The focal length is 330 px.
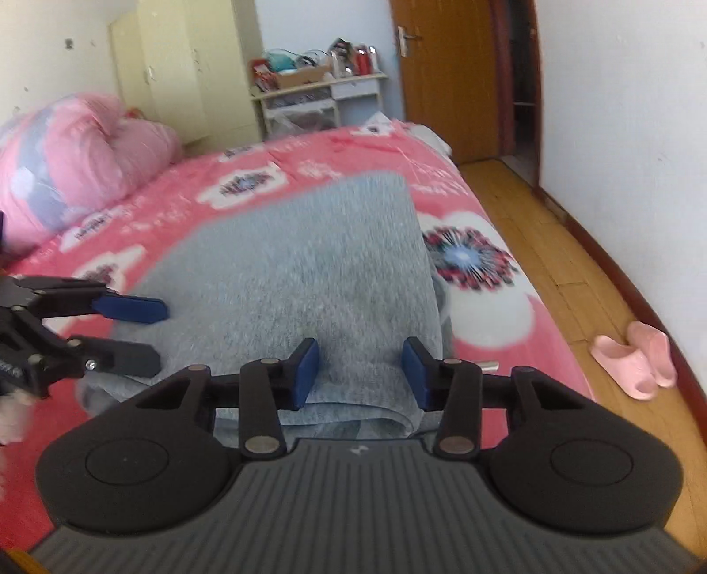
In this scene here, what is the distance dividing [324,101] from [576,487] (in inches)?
89.32

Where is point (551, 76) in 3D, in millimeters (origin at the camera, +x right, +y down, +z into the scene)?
(943, -971, 1199)

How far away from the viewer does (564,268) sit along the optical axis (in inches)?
45.85

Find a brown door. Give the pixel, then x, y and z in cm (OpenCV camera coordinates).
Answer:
(442, 79), at (56.2, -132.6, 191.8)

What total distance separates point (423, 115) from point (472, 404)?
89.23 inches

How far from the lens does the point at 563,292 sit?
1.06 m

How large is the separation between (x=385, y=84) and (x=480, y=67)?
0.74m

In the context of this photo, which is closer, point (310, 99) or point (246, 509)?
point (246, 509)

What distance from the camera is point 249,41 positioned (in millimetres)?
1828

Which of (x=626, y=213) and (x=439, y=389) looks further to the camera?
(x=626, y=213)

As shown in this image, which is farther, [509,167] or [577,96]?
[509,167]

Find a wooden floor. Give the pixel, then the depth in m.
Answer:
(552,247), 1.295 m

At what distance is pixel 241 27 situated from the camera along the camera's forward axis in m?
1.68

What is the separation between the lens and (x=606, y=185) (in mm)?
975

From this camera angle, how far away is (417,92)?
75.94 inches

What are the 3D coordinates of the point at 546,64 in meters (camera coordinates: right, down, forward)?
(0.938, -1.052, 1.208)

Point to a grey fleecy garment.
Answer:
[282, 265]

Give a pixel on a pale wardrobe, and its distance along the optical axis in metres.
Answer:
(186, 70), 1.764 metres

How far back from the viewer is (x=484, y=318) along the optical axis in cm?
26.4

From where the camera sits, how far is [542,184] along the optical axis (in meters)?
1.57

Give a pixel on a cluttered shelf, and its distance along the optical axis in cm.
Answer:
(317, 88), 194.2 cm

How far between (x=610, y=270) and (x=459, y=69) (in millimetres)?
1700

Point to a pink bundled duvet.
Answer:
(75,163)
